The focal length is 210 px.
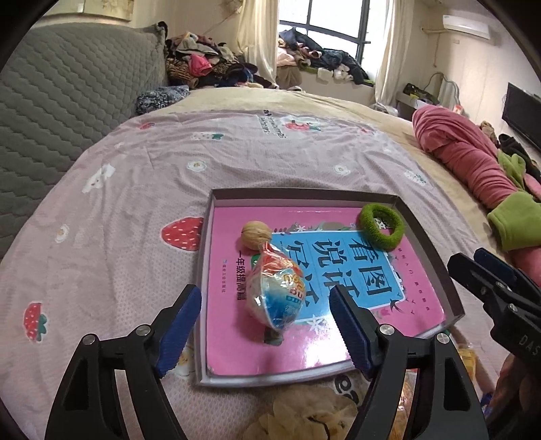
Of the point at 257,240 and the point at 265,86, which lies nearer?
the point at 257,240

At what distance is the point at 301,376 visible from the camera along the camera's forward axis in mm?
139

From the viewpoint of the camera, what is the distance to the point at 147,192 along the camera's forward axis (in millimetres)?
292

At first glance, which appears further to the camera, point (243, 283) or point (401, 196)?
point (401, 196)

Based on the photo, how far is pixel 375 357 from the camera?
0.062 m

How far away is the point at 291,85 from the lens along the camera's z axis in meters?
2.012

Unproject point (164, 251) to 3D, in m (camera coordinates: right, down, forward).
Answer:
(-0.122, 0.024, 0.225)

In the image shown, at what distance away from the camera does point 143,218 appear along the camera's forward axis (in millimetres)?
255

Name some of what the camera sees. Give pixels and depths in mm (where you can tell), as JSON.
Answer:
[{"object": "walnut", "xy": [256, 234], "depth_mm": 225}, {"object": "shallow grey box", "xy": [205, 257], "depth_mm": 208}, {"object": "wrapped snack ball", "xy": [276, 293], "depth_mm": 158}, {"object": "green hair tie", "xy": [381, 226]}, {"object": "grey quilted headboard", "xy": [61, 102]}, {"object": "pink book", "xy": [338, 342]}]

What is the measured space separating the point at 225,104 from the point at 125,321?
87.7 centimetres

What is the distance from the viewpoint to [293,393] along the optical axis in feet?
0.382

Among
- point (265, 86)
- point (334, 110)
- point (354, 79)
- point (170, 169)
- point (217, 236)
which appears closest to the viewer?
point (217, 236)

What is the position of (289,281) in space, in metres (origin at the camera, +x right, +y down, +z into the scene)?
(0.018, 0.040, 0.167)

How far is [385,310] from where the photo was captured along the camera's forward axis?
19.6 centimetres

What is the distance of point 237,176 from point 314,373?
0.291 m

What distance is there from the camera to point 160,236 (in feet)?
0.785

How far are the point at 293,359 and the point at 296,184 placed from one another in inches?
9.72

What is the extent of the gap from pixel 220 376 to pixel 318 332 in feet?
0.324
